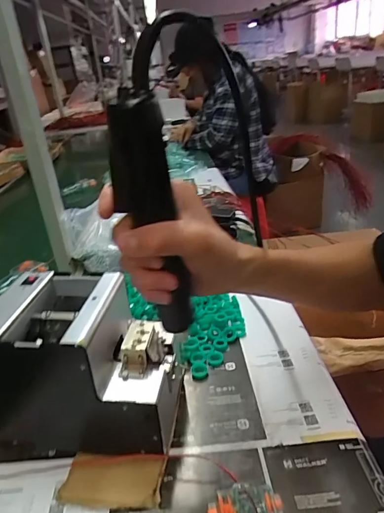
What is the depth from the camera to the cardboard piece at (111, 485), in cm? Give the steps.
Edge pixels: (60, 487), (160, 488)
True size across the line of sight ~ 9.6 cm
Size in pixels = sqrt((160 - 60)**2 + (488 - 487)**2) = 100 px
Focal length ~ 390 px
Distance from the camera = focal length * true size / size in pixels = 390 * 9.6 / 100 = 37.4 cm
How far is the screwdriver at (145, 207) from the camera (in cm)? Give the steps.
Edge pixels: (126, 88), (169, 332)
True size across the line of sight ~ 19.4 cm
Size in pixels = sqrt((169 - 126)**2 + (332 - 88)**2) = 248 px
Distance from the camera = focal length * true size / size in pixels = 390 * 19.4 / 248 = 30.5 cm
